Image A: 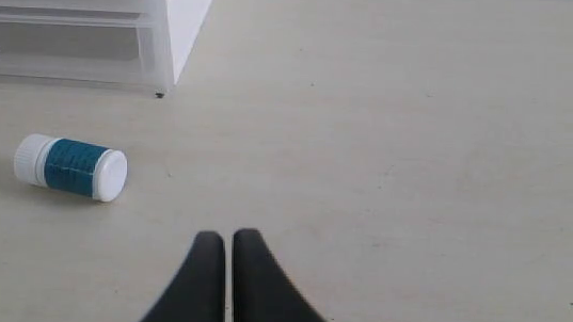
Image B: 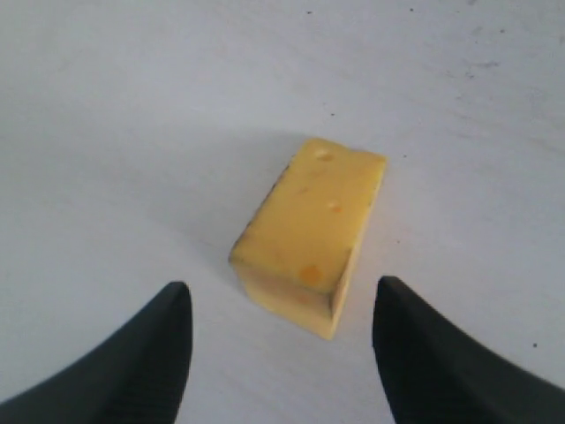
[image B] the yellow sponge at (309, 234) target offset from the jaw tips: 9 mm to the right, 15 mm up, 17 mm forward.
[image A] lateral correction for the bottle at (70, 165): Left.
